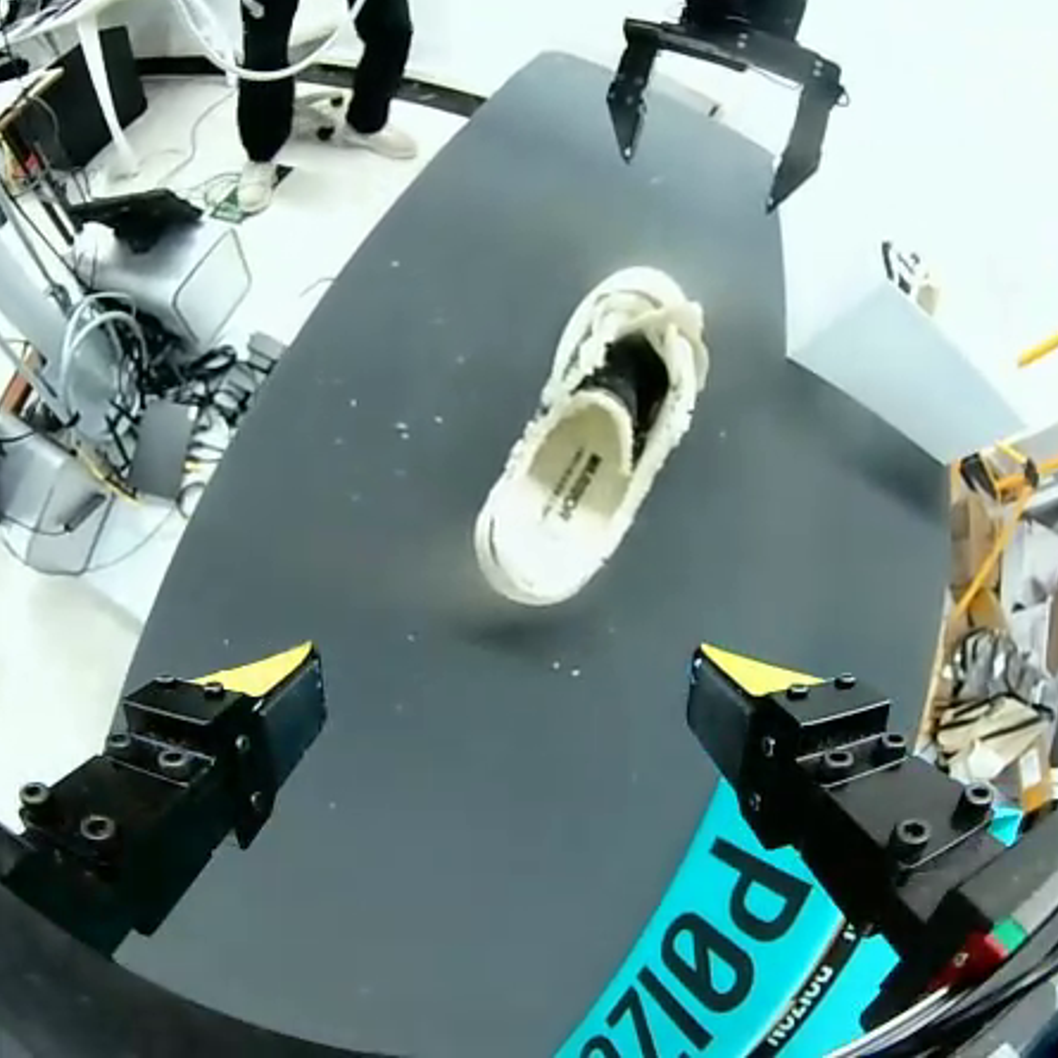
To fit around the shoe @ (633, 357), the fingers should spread 7 cm.
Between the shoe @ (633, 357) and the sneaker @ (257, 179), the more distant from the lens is the sneaker.
